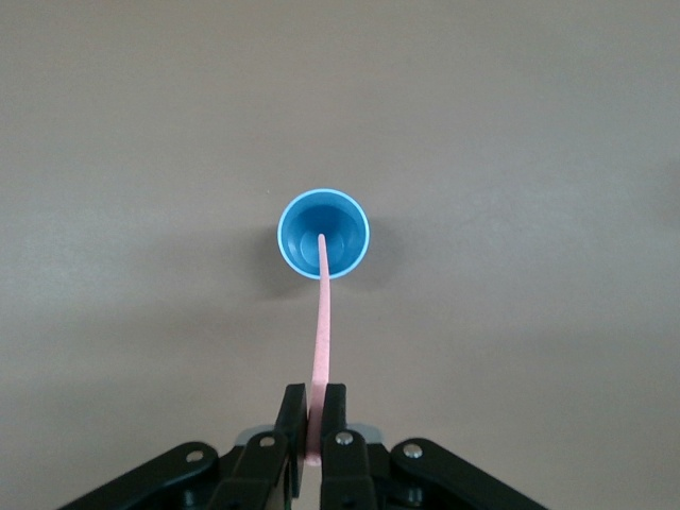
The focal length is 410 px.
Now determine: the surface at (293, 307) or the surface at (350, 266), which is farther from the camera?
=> the surface at (293, 307)
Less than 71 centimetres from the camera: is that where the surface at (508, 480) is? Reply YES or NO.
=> YES
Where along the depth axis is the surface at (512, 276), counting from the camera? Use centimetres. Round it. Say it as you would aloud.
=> forty-seven centimetres
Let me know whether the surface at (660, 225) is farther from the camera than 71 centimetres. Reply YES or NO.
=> NO
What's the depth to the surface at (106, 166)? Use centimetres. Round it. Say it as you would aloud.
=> forty-five centimetres
